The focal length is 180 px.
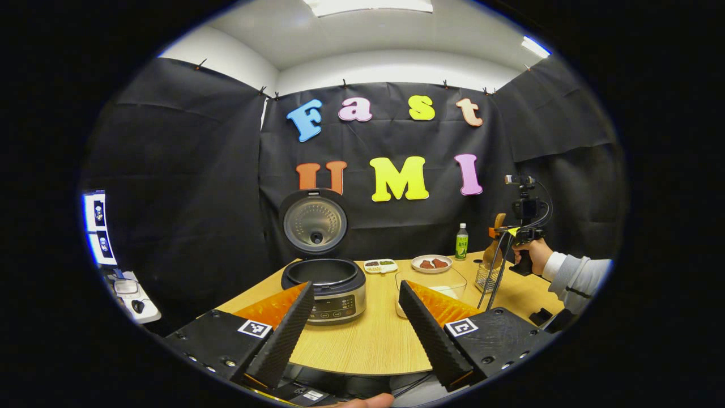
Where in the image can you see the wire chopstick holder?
(487, 281)

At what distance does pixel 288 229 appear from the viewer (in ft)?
1.669

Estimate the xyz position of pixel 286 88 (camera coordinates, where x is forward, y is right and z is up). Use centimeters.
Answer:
(124.5, -71.4, 124.2)

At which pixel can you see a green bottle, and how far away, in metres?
[461,242], 0.763 metres

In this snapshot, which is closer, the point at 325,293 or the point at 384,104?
the point at 325,293

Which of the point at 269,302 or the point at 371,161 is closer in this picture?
the point at 269,302

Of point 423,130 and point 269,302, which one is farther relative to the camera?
point 423,130

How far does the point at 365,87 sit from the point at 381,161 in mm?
678

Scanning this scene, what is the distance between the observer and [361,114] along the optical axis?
106.5 centimetres

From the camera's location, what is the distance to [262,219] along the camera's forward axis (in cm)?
105.1

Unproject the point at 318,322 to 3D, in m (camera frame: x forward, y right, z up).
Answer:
(0.340, -0.107, -0.323)

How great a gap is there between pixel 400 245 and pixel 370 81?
1374 millimetres

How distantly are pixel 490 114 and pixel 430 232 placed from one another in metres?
1.122

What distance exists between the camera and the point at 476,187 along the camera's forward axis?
96.2cm

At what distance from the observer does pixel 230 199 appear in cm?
82.9

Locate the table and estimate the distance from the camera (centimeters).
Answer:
(374, 340), 29.4 centimeters

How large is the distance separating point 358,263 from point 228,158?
997 mm

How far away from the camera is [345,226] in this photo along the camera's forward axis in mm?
544

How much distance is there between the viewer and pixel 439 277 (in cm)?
62.1

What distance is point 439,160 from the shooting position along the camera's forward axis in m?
1.028

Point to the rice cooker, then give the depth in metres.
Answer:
[325,286], 0.352 metres
